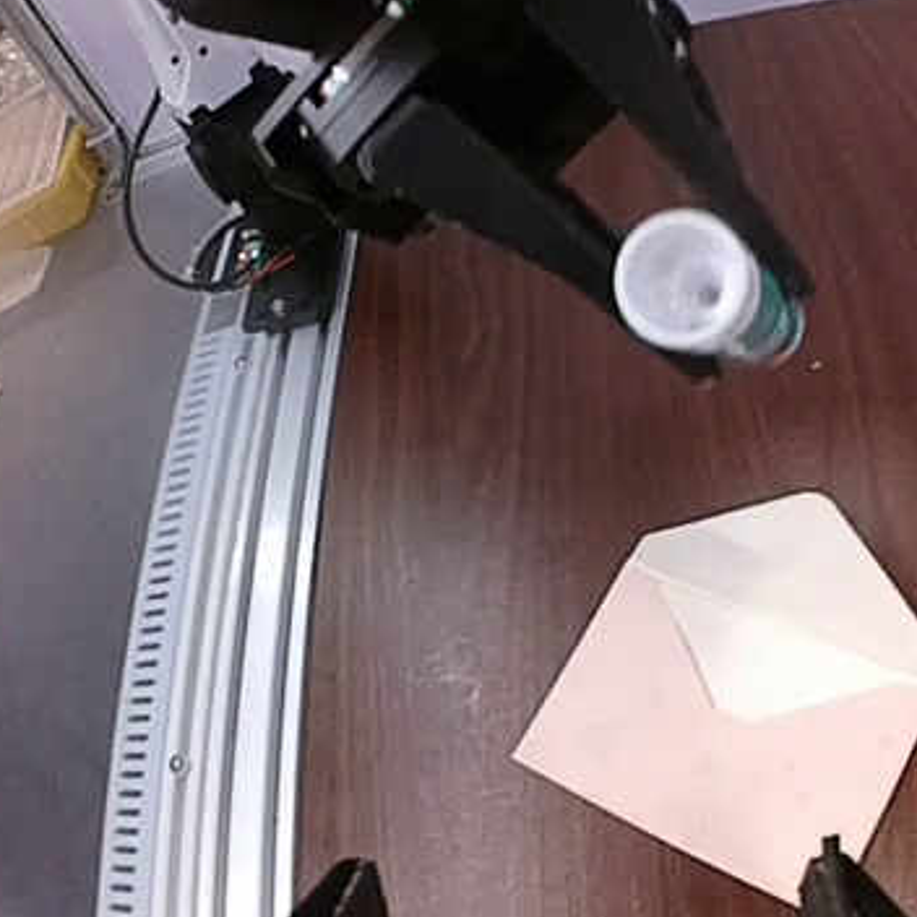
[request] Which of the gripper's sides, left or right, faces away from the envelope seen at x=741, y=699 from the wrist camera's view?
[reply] left
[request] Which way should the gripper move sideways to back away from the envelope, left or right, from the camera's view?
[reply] left
